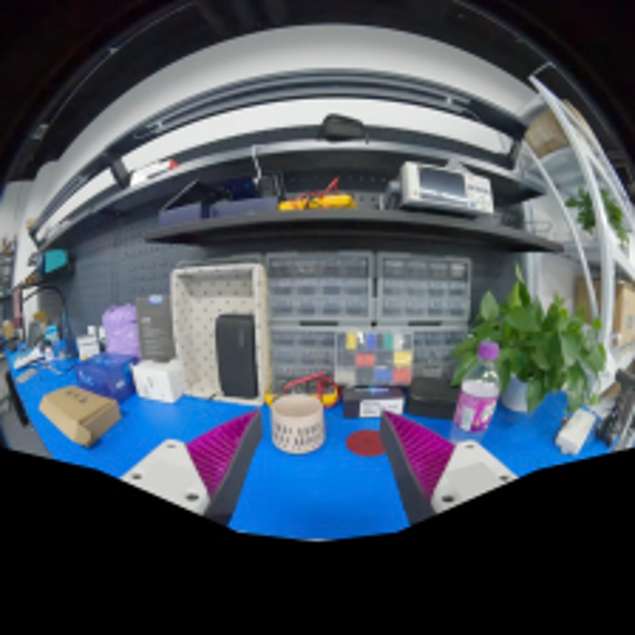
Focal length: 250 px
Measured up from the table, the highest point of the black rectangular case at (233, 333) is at 21.9 centimeters.
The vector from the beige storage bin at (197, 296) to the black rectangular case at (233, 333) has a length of 18.4 centimeters.
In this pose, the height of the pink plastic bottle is 23.4 centimeters.
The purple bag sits 60.6 centimeters from the camera.
